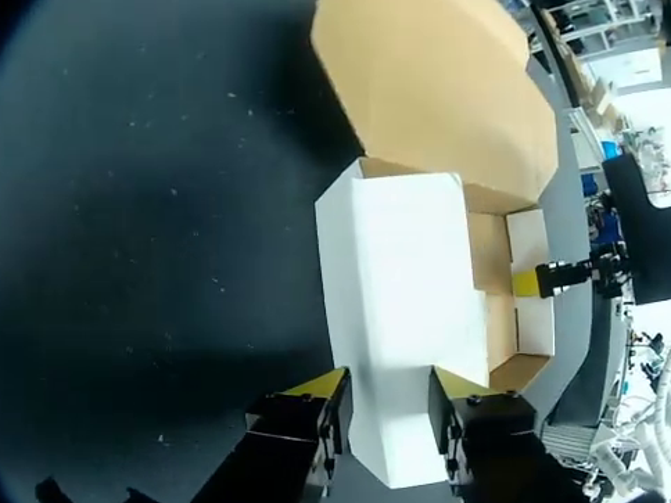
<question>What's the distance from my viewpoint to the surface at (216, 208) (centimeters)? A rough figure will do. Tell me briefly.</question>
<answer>Estimated at 12 cm.</answer>
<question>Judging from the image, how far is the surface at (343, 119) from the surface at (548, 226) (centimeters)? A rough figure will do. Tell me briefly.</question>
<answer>They're about 31 cm apart.</answer>
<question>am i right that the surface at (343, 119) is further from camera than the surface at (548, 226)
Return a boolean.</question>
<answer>False</answer>
